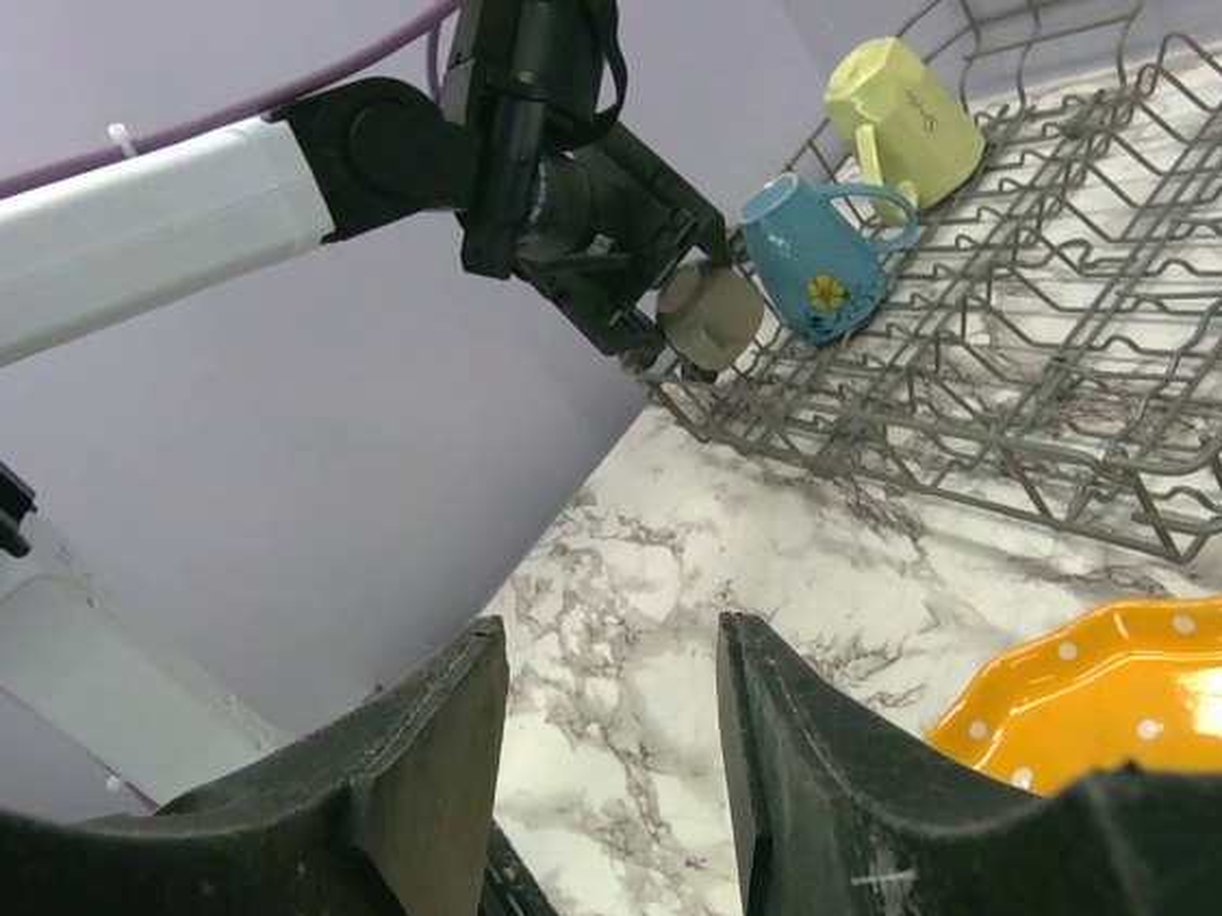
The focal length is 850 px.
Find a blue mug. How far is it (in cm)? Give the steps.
Position in the image: (823, 276)
Edge pixels: (807, 182), (872, 312)
Size in the image = sqrt((872 - 807)**2 + (312 - 182)**2) = 145 px
Physical size ~ 10.3 cm
Distance from the camera = focal length * physical size / size in the image = 850 * 10.3 / 145 = 60.4 cm
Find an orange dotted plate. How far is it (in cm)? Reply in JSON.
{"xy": [1218, 682], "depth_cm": 29.1}
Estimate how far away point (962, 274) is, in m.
0.590
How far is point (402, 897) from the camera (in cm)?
8.9
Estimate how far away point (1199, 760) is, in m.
0.281
